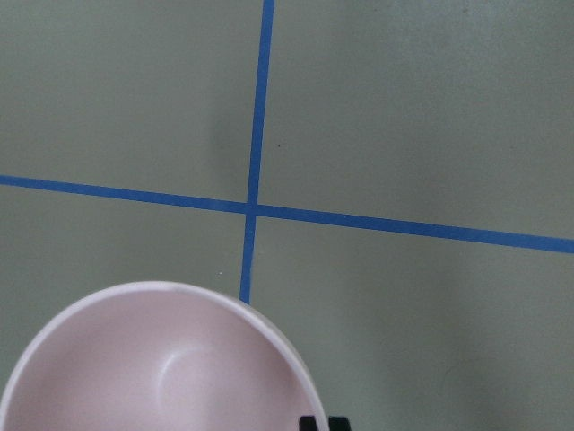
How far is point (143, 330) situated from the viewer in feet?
0.637

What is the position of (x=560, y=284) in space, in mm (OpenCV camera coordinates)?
(201, 52, 304)

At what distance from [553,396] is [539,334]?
0.048 metres

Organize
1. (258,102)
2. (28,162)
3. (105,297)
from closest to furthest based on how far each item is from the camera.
(105,297), (258,102), (28,162)

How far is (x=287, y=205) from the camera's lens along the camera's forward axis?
35.9cm

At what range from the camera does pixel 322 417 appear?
15.5cm

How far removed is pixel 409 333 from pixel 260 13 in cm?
29.5

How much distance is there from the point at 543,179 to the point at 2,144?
517 millimetres

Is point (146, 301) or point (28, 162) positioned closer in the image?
point (146, 301)

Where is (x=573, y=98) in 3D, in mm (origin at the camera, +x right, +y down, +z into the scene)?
(204, -82, 293)

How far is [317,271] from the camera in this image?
0.356m

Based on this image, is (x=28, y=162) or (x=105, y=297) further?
(x=28, y=162)

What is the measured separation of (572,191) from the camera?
0.977 feet

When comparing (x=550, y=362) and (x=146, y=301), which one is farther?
(x=550, y=362)

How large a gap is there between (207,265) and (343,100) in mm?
191

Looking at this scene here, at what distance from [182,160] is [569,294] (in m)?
0.334

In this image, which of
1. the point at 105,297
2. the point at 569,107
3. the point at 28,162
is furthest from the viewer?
the point at 28,162

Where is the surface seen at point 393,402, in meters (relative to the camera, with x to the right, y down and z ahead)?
(0.089, 0.158, 0.345)

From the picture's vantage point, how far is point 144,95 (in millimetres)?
391

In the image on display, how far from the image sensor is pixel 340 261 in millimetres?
350

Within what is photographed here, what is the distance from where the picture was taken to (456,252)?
0.323 m

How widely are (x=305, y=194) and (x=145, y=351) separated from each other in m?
0.195

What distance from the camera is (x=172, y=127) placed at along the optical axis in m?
0.385
